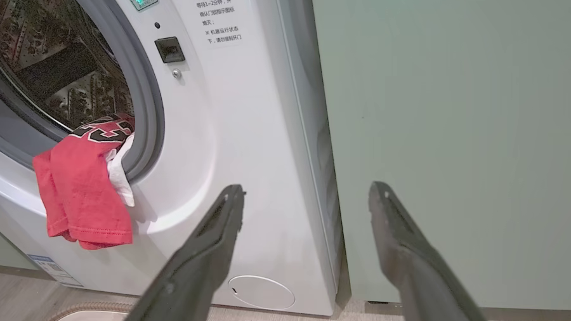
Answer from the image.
Seen from the camera, which is farther off, the spot at 25,234 or the jersey at 84,192?
The spot at 25,234

Find the depth of the spot at 323,59.
9.5 inches

Check whether the distance from the camera to the spot at 311,193 is below 20 inches.
Yes

What is the Euclidean distance between the spot at 394,136 and the spot at 311,193?
4.6 inches

